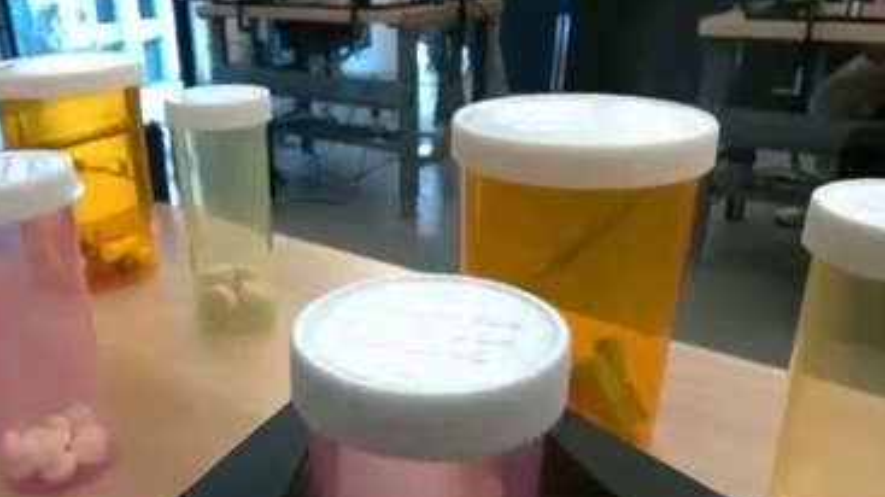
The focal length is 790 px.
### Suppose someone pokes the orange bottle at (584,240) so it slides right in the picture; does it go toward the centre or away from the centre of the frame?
Away from the centre

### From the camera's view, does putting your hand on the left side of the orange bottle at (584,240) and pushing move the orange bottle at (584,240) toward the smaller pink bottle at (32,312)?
No

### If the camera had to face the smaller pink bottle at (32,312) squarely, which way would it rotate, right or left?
Left

